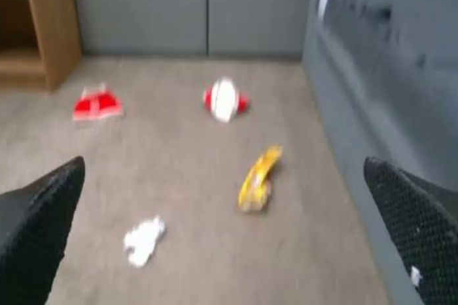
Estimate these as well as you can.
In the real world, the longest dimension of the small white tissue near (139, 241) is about 4.1 inches.
